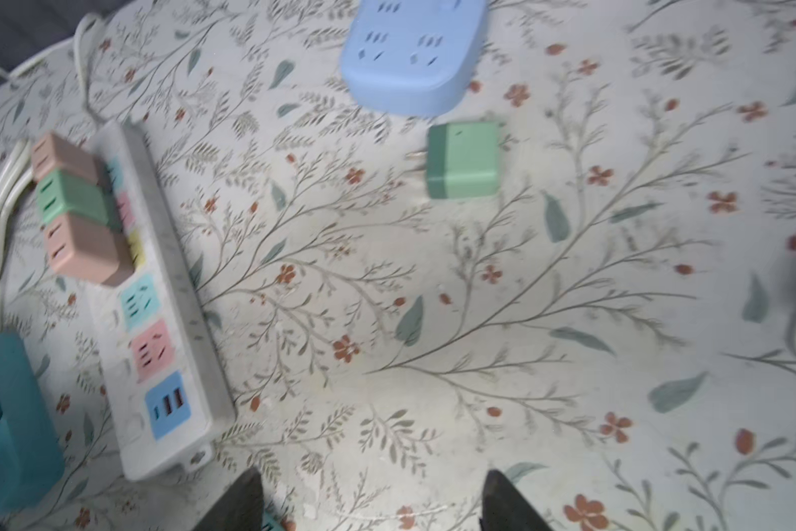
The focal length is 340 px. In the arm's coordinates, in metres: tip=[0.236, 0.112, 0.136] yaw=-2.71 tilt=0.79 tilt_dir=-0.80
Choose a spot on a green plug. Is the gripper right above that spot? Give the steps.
Green plug: at (463, 159)
Spot straight below the gripper: (432, 436)
Gap right in the image ≈ 0.032 m
Gap up in the image ≈ 0.157 m
Image right, in the arm's axes = (cos(yaw), sin(yaw)) = (cos(-2.71), sin(-2.71)) = (-0.908, -0.418)
Image up, in the arm's axes = (-sin(yaw), cos(yaw)) = (0.418, -0.908)
Move = gap right * image right + gap up * image up = 0.032 * (-0.908, -0.418) + 0.157 * (0.418, -0.908) = (0.037, -0.156) m
Target = tip + move = (0.236, 0.112) + (0.037, -0.156) = (0.273, -0.044) m
Distance to move = sqrt(0.037^2 + (-0.156)^2) = 0.160 m
Lined up (within 0.02 m)? 0.160 >= 0.02, so no
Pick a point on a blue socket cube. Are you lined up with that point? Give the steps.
Blue socket cube: at (414, 54)
Spot straight below the gripper: (432, 436)
Gap right in the image ≈ 0.005 m (as if seen from straight overhead; perspective puts the point's pixel left of the landing spot)
Gap up in the image ≈ 0.238 m
Image right, in the arm's axes = (cos(yaw), sin(yaw)) = (cos(-2.71), sin(-2.71)) = (-0.908, -0.418)
Image up, in the arm's axes = (-sin(yaw), cos(yaw)) = (0.418, -0.908)
Move = gap right * image right + gap up * image up = 0.005 * (-0.908, -0.418) + 0.238 * (0.418, -0.908) = (0.095, -0.218) m
Target = tip + move = (0.236, 0.112) + (0.095, -0.218) = (0.331, -0.106) m
Distance to move = sqrt(0.095^2 + (-0.218)^2) = 0.238 m
Lined up (within 0.02 m)? 0.238 >= 0.02, so no
